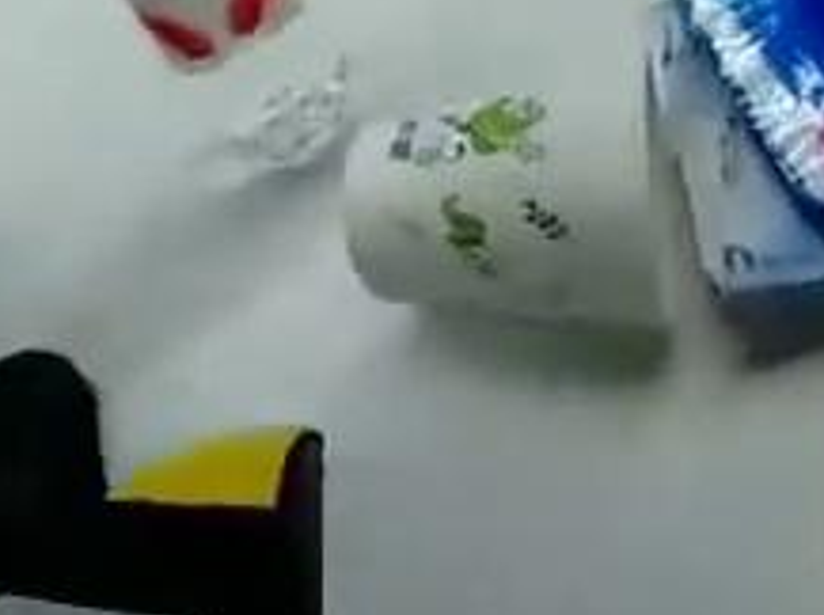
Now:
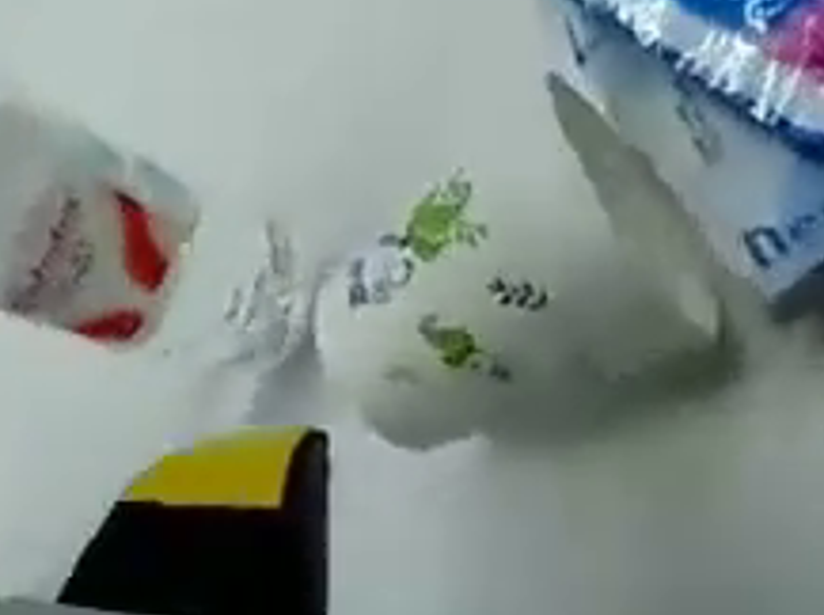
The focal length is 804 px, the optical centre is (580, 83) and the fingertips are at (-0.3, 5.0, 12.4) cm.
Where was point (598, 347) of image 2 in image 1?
[575, 287]
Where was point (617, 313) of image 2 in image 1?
[611, 271]
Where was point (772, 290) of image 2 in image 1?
[727, 288]
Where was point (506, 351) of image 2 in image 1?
[504, 256]
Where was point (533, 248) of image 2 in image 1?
[576, 190]
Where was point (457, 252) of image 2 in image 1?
[509, 160]
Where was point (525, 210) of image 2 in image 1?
[584, 156]
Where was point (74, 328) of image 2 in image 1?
[153, 24]
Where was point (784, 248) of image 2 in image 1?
[752, 267]
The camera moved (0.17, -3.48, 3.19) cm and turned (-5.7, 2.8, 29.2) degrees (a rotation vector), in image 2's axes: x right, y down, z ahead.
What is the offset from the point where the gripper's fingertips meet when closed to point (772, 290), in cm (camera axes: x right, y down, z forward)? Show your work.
Match in image 1: (727, 288)
Lens distortion: small
With the camera's turn undone = (727, 288) rotated by (5.7, -2.8, -29.2) degrees = (746, 121)
Shift in y = 121 - 290 = -169 px
Pixels from centre = 121 - 83 = 38 px
Depth = (focal length * move down - pixels from centre * move ahead) / shift = (804 * (-3.48) - 38 * 3.19) / (-169) = (-2797.92 - 121.22) / (-169) = -2919.14 / (-169) = 17.3 cm
Right of the camera ≈ 4.3 cm
Down from the camera ≈ 4.6 cm
From the fingertips = (right, down, depth) - fingertips = (4.3, 4.6, 17.3) - (-0.3, 5.0, 12.4) = (4.6, -0.4, 4.9) cm
Would the fingertips close on that exact spot? no
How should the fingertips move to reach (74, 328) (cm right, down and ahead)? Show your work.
Match in image 1: (153, 24)
Lens distortion: too large to triangulate
Depth by eye ≈ 17.3 cm
Right of the camera ≈ -13.3 cm
Down from the camera ≈ 6.4 cm
From the fingertips = (right, down, depth) - fingertips = (-13.3, 6.4, 17.3) - (-0.3, 5.0, 12.4) = (-13.0, 1.4, 4.9) cm
Would the fingertips close on that exact spot? no
